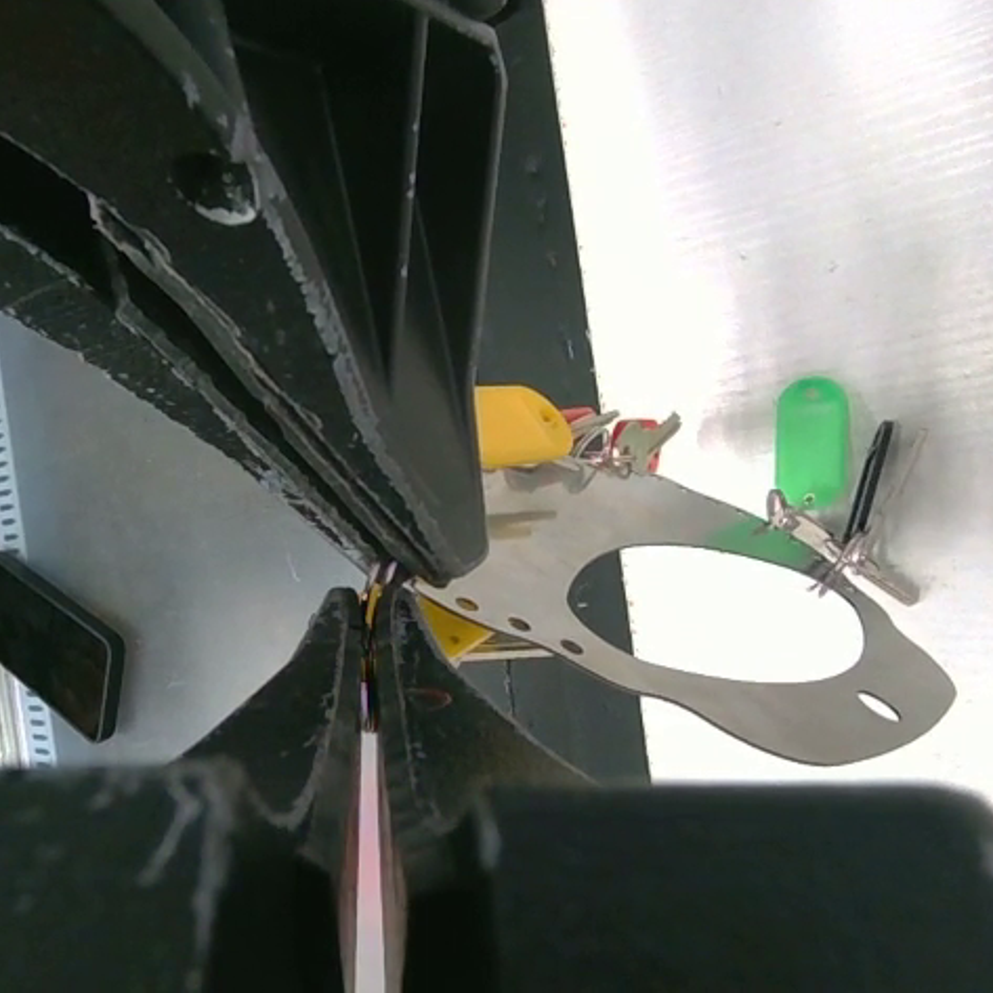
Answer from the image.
**Question:** Compute the real length of the green tag. Measure in mm. Leave out the unit.
**Answer:** 45

**Question:** Looking at this photo, what's the depth of the green tag (mm)? Leave out the unit.
**Answer:** 312

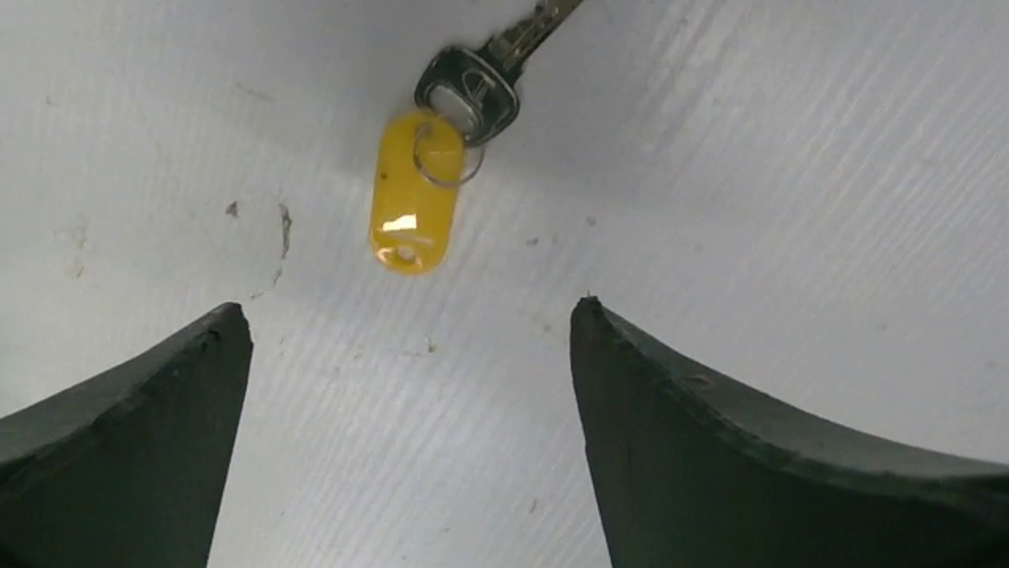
**Question:** Compute the real length of the yellow-tagged key. Measure in mm. Leave out the unit.
**Answer:** 45

**Question:** Looking at this photo, what's the depth of the yellow-tagged key (mm)? Leave out the unit.
**Answer:** 179

